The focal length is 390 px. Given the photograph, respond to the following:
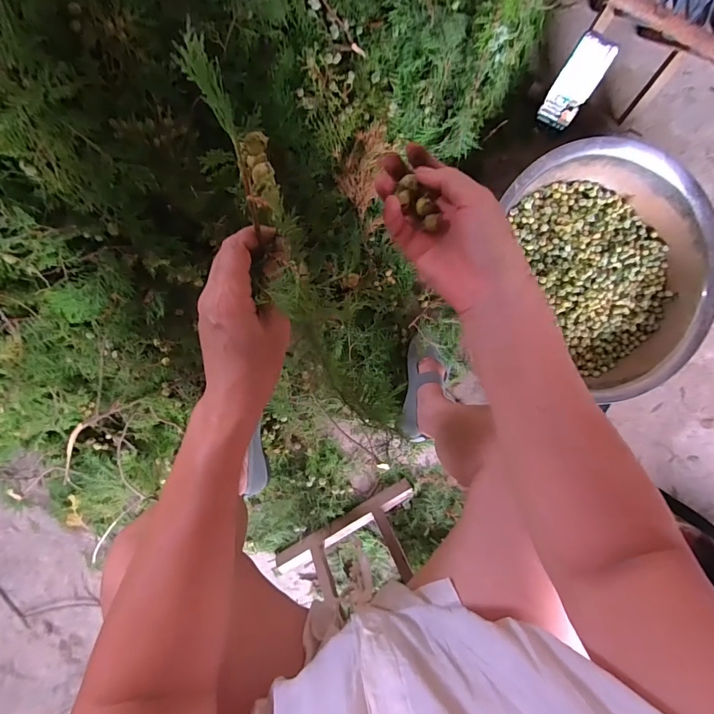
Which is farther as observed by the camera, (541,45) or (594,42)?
(541,45)

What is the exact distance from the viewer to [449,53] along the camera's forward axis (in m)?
0.585

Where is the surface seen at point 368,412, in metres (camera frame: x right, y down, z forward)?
(0.023, 0.112, 0.780)

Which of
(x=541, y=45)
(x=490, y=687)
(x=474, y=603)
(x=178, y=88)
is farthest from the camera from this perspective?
(x=541, y=45)

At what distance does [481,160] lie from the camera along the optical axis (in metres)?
0.804

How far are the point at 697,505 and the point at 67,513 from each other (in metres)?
1.328

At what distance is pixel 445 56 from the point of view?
1.918ft

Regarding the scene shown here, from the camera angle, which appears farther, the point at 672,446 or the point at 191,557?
the point at 672,446

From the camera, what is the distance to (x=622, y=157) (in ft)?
2.244

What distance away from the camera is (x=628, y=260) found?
0.751 meters

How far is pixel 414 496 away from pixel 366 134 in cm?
68.4

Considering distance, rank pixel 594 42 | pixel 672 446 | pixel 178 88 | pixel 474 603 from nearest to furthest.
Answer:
pixel 474 603
pixel 178 88
pixel 594 42
pixel 672 446

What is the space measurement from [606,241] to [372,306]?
45.7cm

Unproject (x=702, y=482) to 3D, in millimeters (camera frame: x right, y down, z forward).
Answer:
(787, 286, 885)

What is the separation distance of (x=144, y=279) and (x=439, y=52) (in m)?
0.562

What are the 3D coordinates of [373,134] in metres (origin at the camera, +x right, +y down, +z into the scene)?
(0.026, -0.349, 0.608)

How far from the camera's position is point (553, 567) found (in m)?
0.295

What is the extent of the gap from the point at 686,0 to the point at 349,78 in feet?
1.594

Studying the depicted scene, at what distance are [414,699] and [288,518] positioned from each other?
0.599 meters

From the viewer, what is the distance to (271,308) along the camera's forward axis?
0.281 metres

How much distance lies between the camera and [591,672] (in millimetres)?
227

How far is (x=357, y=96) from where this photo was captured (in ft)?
1.921

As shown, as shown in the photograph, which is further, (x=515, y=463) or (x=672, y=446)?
(x=672, y=446)
